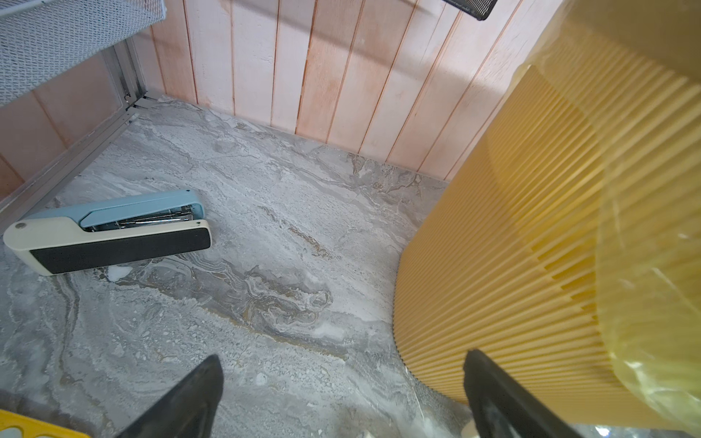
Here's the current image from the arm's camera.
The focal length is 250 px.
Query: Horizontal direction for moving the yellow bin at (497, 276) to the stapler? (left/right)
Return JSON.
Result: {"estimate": "left"}
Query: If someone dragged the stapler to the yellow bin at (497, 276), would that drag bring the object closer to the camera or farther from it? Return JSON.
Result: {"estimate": "closer"}
